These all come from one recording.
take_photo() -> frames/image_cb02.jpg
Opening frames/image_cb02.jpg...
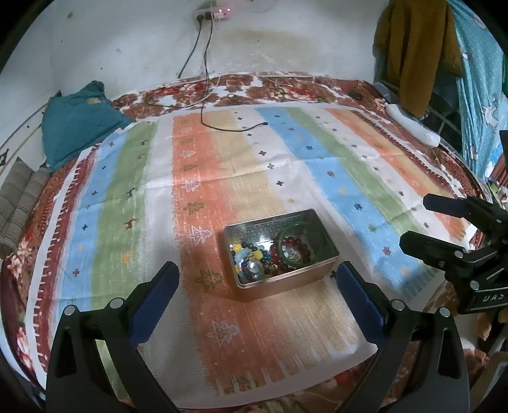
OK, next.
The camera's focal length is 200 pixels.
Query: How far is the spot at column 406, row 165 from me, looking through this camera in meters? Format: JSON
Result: {"value_m": 0.546}
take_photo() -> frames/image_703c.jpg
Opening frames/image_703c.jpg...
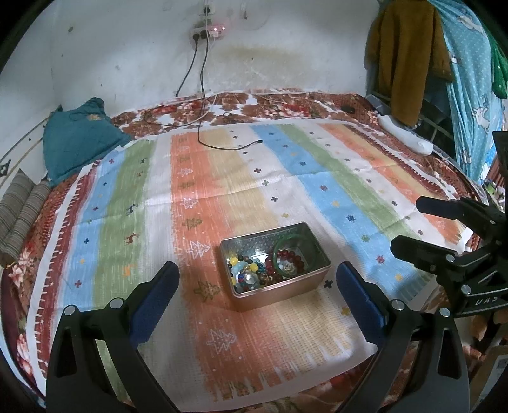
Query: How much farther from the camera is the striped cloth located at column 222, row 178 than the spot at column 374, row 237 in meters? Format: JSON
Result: {"value_m": 0.125}
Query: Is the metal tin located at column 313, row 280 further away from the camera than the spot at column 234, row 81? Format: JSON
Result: {"value": false}
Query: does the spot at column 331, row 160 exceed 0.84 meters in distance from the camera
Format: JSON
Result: {"value": false}
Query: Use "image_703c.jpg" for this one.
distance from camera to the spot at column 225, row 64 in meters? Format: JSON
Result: {"value_m": 0.838}
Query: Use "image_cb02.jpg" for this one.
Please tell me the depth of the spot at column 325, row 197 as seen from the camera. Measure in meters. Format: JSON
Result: {"value_m": 0.403}
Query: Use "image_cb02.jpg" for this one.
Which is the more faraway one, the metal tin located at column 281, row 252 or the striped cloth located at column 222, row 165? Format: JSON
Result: {"value": "striped cloth"}
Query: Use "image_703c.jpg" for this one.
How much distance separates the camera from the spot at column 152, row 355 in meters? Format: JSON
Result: {"value_m": 0.183}
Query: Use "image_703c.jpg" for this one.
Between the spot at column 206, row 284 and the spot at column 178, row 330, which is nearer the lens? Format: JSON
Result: {"value": "spot at column 178, row 330"}
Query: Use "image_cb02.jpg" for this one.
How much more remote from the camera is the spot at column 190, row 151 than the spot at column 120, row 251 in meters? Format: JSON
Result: {"value_m": 0.206}
